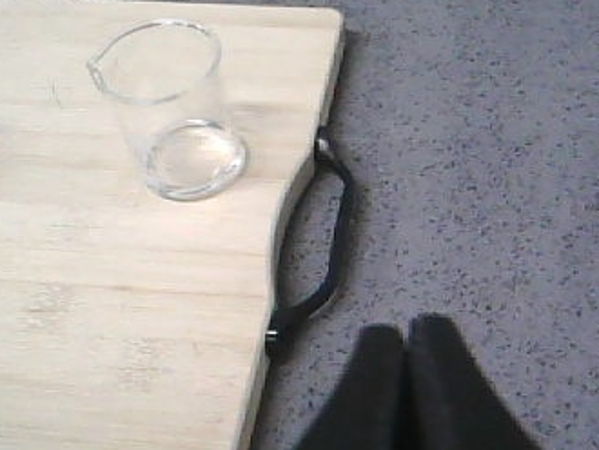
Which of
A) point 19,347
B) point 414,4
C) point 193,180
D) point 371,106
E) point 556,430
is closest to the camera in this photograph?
point 556,430

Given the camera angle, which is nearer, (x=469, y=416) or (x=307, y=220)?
(x=469, y=416)

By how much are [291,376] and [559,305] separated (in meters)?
0.107

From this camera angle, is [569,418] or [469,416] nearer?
[469,416]

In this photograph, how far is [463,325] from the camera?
0.342 m

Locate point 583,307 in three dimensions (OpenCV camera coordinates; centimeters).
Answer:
(11.0, 3.3, 34.0)

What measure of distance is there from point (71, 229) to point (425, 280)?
144 millimetres

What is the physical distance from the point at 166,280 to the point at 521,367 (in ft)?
0.454

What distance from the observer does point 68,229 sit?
14.82 inches

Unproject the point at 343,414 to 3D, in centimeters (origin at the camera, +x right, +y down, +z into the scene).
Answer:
(0.5, 1.9, 9.2)

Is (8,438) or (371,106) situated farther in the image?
(371,106)

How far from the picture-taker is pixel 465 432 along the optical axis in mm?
87

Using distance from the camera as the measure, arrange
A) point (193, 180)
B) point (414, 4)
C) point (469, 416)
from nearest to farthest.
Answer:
point (469, 416)
point (193, 180)
point (414, 4)

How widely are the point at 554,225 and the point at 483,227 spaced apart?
30 millimetres

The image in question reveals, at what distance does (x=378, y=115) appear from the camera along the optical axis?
0.419m

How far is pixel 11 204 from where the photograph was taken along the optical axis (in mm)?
389

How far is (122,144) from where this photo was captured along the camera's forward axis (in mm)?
403

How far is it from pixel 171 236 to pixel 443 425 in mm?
286

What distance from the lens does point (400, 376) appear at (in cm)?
9.9

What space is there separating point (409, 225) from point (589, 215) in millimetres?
77

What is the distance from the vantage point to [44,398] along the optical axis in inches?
12.95

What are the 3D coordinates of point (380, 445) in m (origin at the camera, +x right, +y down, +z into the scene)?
(0.008, 0.021, 0.086)

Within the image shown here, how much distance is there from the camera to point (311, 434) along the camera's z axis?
3.49 inches
